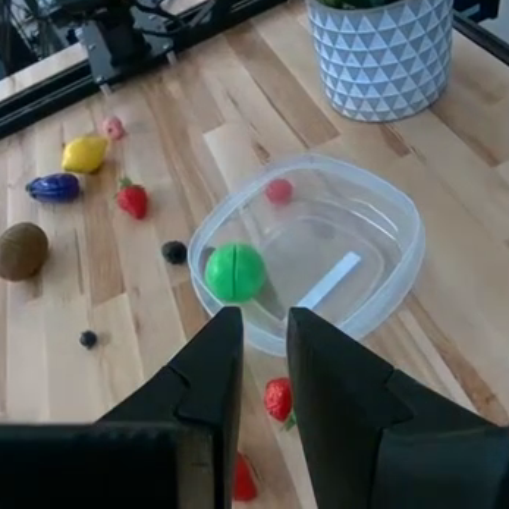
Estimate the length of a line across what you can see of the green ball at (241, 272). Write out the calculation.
Actual size ≈ 4.8 cm
Opposite edges: (206, 272), (264, 272)
Size in pixels = 264 - 206 = 58 px
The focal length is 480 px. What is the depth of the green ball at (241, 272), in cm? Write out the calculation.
Distance from the camera = focal length × actual size / size in pixels = 480 × 4.8 / 58 = 39.7 cm
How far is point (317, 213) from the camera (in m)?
0.45
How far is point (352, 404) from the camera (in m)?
0.07
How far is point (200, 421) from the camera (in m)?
0.06
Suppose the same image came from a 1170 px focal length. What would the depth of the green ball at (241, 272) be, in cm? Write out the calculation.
Distance from the camera = focal length × actual size / size in pixels = 1170 × 4.8 / 58 = 96.8 cm
